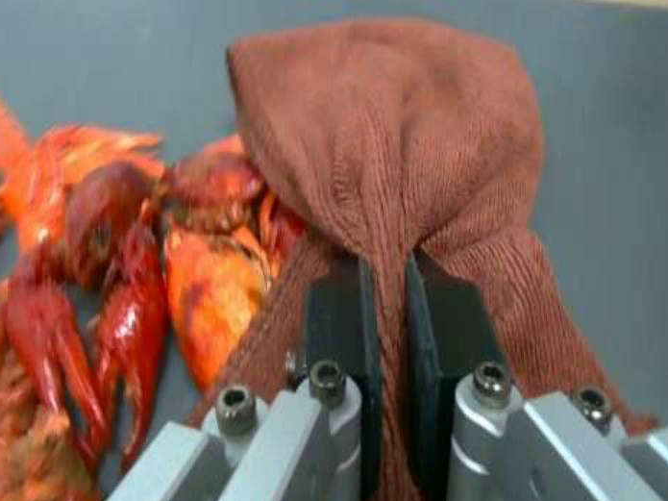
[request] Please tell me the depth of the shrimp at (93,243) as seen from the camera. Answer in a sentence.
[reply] The z-distance from the camera to the shrimp at (93,243) is 15.9 cm.
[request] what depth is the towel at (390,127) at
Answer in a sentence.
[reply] The z-distance from the camera to the towel at (390,127) is 14.0 cm.
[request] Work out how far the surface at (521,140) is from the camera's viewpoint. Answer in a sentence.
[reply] In camera coordinates, the surface at (521,140) has a depth of 15.6 cm.
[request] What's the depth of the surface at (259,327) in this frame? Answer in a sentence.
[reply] The camera's distance to the surface at (259,327) comes out to 13.0 cm.
